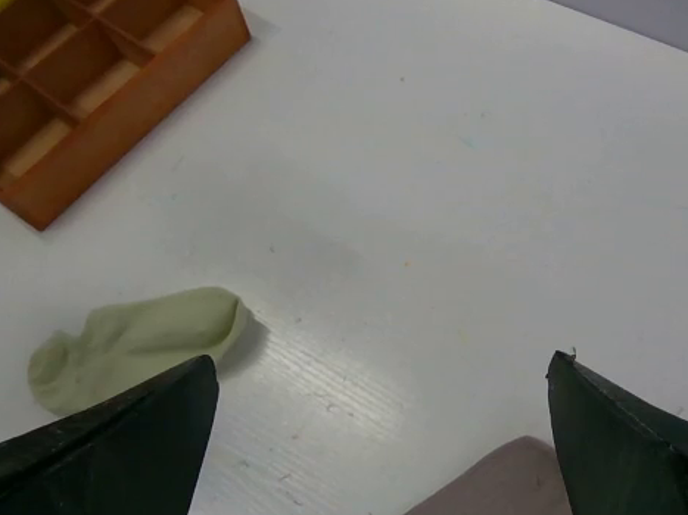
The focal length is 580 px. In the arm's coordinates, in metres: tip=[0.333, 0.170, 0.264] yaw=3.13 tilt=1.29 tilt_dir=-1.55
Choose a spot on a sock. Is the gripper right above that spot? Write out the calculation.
Sock: pixel (127, 345)
Spot straight below the gripper: (429, 483)
Offset right in the image: about -0.217 m
Offset up in the image: about 0.093 m
Image right, in the arm's axes = (cos(yaw), sin(yaw)) = (cos(3.13), sin(3.13)) = (-1.000, 0.012)
Image up, in the arm's axes = (-sin(yaw), cos(yaw)) = (-0.012, -1.000)
Move = offset right * image right + offset up * image up = -0.217 * (-1.000, 0.012) + 0.093 * (-0.012, -1.000) = (0.216, -0.096) m
Target = tip + move = (0.333, 0.170) + (0.216, -0.096) = (0.549, 0.074) m
Length of the move = sqrt(0.216^2 + (-0.096)^2) = 0.236 m
Lined up (within 0.02 m)? 0.236 >= 0.02, so no
